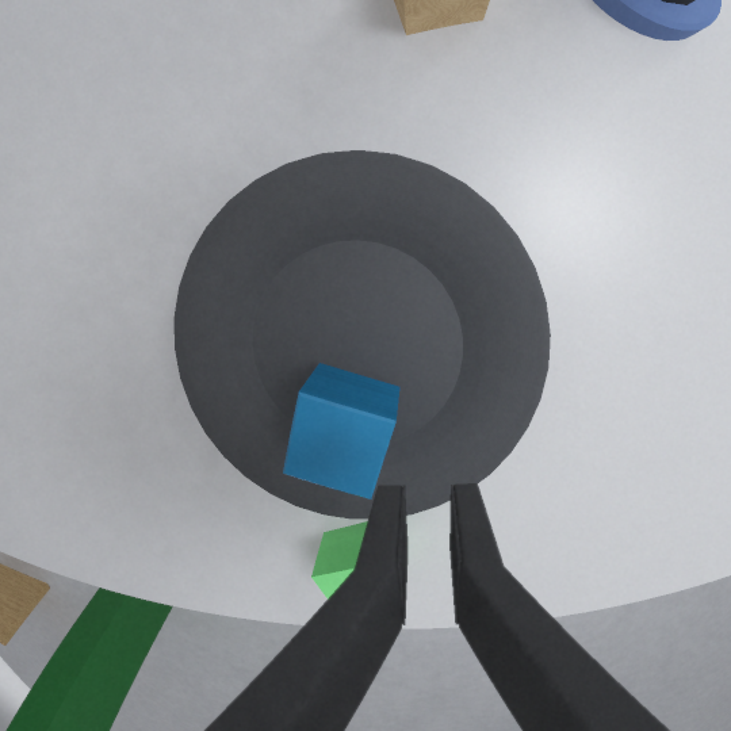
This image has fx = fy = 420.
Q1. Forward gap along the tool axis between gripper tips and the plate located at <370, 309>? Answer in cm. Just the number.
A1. 10.9

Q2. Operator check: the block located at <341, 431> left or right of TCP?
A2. left

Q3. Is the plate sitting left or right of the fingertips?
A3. left

